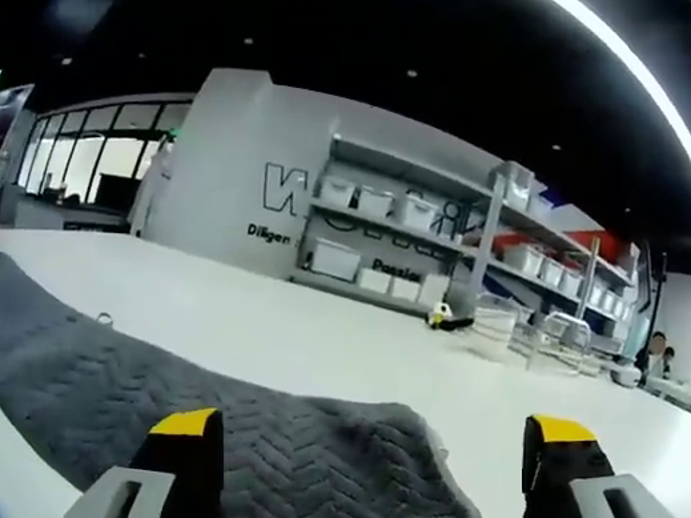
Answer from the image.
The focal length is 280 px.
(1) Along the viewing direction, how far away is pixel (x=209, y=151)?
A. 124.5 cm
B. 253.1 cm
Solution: B
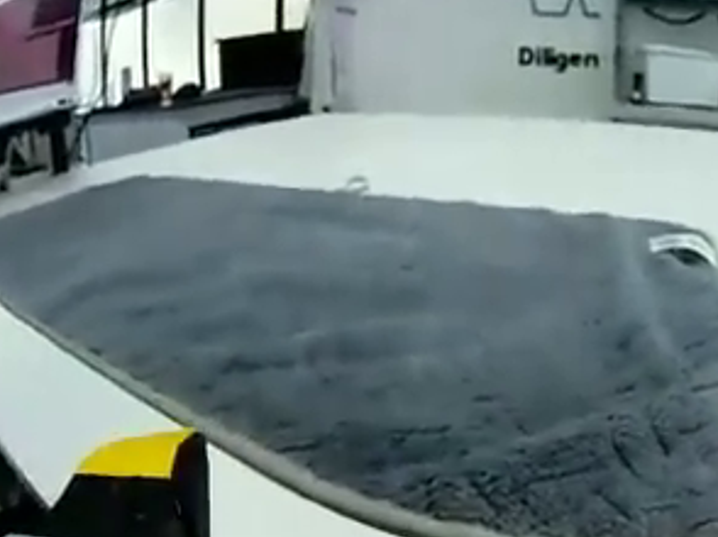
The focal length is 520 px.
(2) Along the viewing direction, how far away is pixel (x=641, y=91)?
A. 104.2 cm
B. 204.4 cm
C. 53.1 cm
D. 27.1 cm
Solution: B
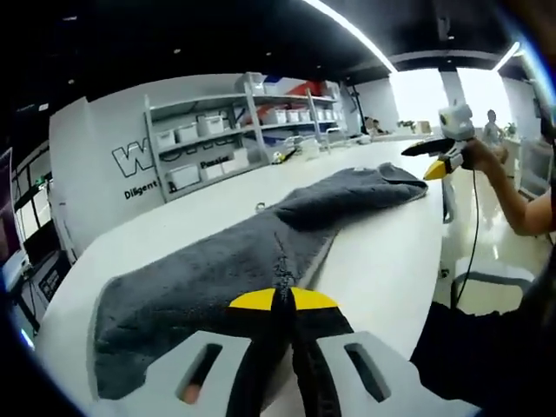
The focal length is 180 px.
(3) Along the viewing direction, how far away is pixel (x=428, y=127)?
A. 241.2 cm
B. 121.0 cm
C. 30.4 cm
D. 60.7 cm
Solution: A
